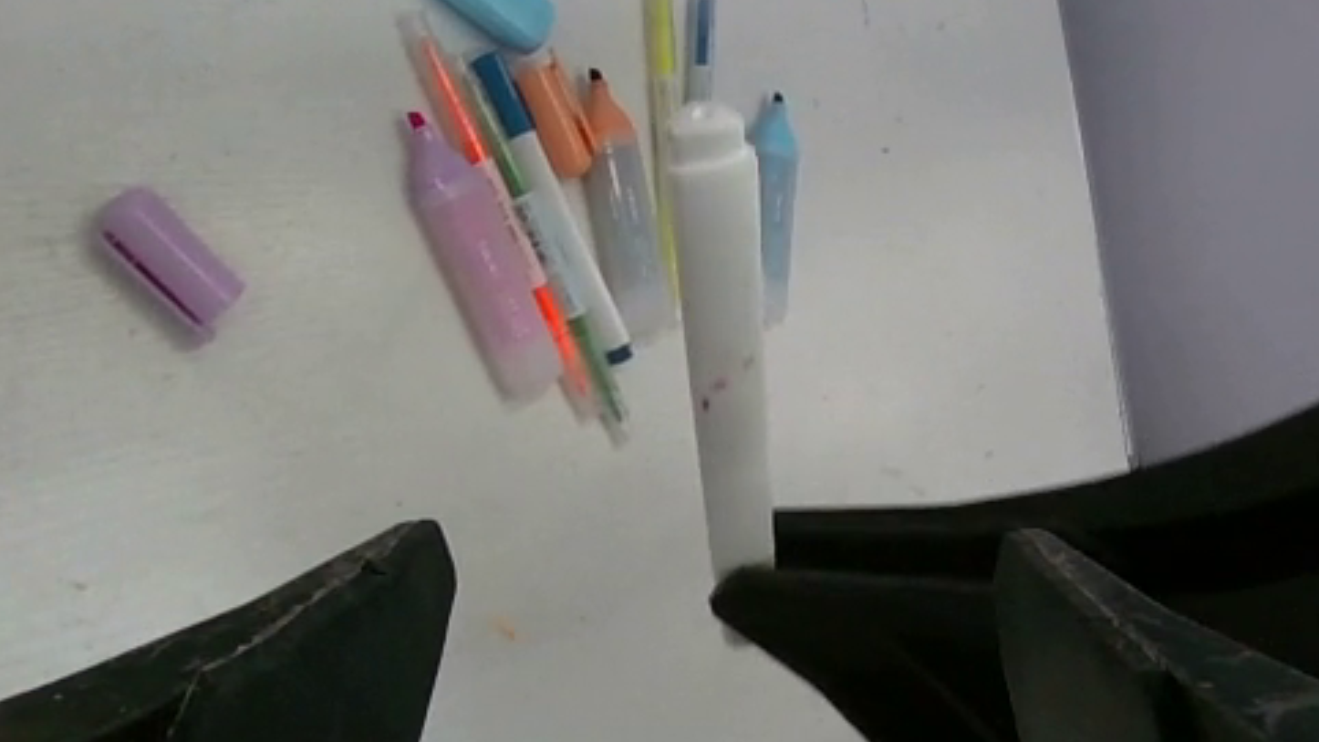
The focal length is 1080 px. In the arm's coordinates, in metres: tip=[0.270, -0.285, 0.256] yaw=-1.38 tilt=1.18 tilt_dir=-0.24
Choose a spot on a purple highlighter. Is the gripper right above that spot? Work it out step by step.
Purple highlighter: at (140, 234)
Where the gripper would land: (173, 548)
Offset right in the picture ≈ -0.020 m
Offset up in the picture ≈ 0.085 m
Picture right, in the arm's axes = (cos(yaw), sin(yaw)) = (cos(-1.38), sin(-1.38)) = (0.190, -0.982)
Picture up, in the arm's axes = (-sin(yaw), cos(yaw)) = (0.982, 0.190)
Move = offset right · picture right + offset up · picture up = -0.020 · (0.190, -0.982) + 0.085 · (0.982, 0.190) = (0.080, 0.036) m
Goal = tip + move = (0.270, -0.285) + (0.080, 0.036) = (0.350, -0.249) m
Distance to move = √(0.080² + 0.036²) = 0.088 m
Lined up (within 0.02 m)? 0.088 ≥ 0.02, so no
